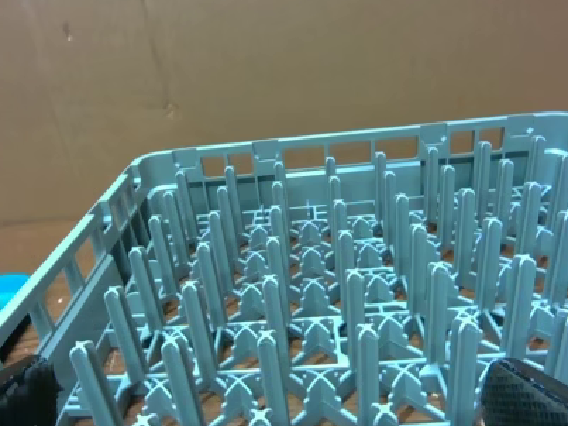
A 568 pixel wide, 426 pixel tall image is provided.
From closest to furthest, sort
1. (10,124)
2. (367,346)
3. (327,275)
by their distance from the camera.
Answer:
1. (367,346)
2. (327,275)
3. (10,124)

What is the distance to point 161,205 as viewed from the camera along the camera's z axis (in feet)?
1.647

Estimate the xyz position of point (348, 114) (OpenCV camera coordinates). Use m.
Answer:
(0.082, -0.125, 0.588)

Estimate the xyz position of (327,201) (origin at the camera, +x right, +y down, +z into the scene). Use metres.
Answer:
(0.049, -0.014, 0.521)

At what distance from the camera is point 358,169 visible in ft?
1.634

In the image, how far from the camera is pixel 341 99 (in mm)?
579

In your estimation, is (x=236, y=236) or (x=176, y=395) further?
(x=236, y=236)

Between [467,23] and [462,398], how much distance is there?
0.447 meters

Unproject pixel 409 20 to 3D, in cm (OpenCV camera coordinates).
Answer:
(14.6, -22.5, 53.7)

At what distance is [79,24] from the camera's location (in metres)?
0.535

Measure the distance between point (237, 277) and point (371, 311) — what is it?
0.490 ft

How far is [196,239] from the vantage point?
0.522 metres

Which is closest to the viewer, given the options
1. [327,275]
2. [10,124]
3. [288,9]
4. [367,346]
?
[367,346]

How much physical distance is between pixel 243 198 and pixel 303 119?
0.458ft

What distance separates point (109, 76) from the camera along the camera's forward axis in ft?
1.841

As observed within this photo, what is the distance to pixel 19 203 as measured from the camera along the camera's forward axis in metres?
0.635

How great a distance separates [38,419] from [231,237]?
0.406 m

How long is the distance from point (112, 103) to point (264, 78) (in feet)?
0.647

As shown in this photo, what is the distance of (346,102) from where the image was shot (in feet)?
1.903

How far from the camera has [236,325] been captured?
382 millimetres

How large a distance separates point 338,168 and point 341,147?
89mm

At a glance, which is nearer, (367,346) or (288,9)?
(367,346)
